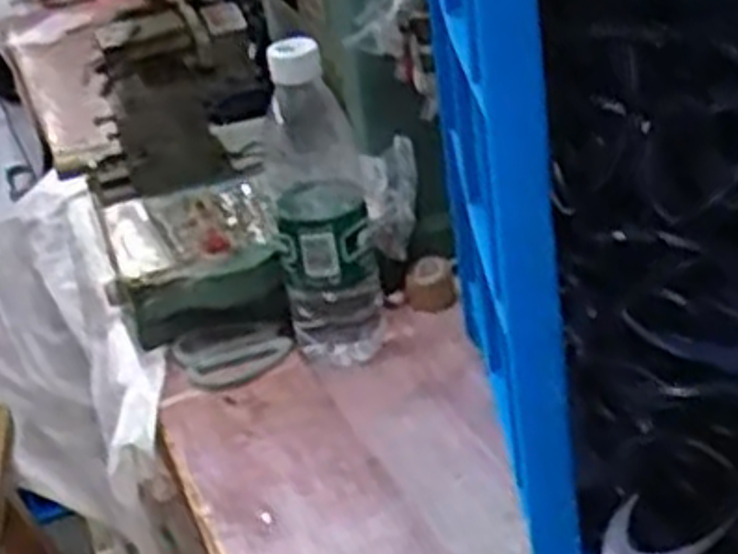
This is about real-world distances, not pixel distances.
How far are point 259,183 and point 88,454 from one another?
0.474 meters

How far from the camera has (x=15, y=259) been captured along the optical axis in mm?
1287

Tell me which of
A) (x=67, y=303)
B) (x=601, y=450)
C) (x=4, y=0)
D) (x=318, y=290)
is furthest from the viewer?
(x=4, y=0)

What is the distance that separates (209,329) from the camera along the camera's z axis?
36.54 inches

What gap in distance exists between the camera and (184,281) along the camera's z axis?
882 mm

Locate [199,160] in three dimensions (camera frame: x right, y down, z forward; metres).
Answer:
(-0.141, -0.097, 1.049)

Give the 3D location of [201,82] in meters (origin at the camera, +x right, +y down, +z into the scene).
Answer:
(-0.148, -0.172, 1.110)

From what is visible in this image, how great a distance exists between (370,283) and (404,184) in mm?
104

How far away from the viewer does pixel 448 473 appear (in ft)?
2.527

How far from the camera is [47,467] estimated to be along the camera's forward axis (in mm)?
1378

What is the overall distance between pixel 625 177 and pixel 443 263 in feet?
1.295

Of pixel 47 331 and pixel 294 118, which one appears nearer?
pixel 294 118

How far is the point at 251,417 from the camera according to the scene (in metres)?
0.845

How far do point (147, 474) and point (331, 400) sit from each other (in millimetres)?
138

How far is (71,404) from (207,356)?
46.7 centimetres

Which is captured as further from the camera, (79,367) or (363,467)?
(79,367)

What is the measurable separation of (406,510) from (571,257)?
8.51 inches

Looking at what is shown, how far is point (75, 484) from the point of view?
135.1cm

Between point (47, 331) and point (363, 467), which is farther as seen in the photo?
point (47, 331)

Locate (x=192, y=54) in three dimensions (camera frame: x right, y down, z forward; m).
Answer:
(-0.154, -0.194, 1.097)

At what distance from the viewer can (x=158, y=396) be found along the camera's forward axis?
0.880 meters

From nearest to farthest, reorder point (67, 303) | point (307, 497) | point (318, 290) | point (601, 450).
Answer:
point (601, 450), point (307, 497), point (318, 290), point (67, 303)

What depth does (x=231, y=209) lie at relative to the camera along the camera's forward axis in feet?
3.267
